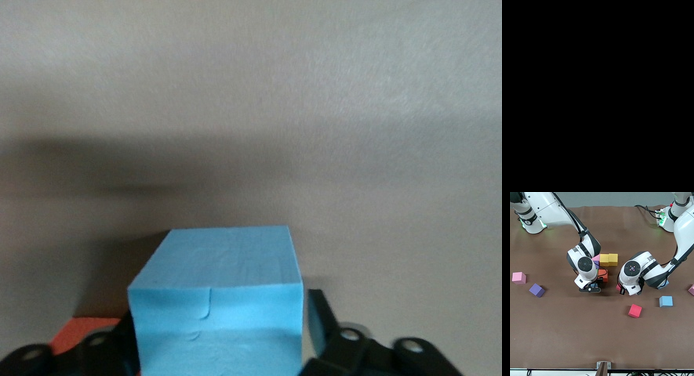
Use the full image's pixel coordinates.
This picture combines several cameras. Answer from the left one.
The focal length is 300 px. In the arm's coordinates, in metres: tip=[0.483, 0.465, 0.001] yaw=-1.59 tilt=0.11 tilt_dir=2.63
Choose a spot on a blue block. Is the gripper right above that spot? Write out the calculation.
Blue block: pixel (216, 298)
Where the gripper would land: (232, 298)
Error right in the picture ≈ 0.000 m
Error up in the picture ≈ 0.033 m
Picture right, in the arm's axes = (cos(yaw), sin(yaw)) = (cos(-1.59), sin(-1.59)) = (-0.019, -1.000)
Picture up, in the arm's axes = (-sin(yaw), cos(yaw)) = (1.000, -0.019)
Move = error right * picture right + error up * picture up = 0.000 * (-0.019, -1.000) + 0.033 * (1.000, -0.019) = (0.033, -0.001) m
Target = tip + move = (0.483, 0.465) + (0.033, -0.001) = (0.516, 0.464) m
Distance to move = sqrt(0.033^2 + (-0.001)^2) = 0.033 m
Lined up (within 0.02 m)? 0.033 >= 0.02, so no
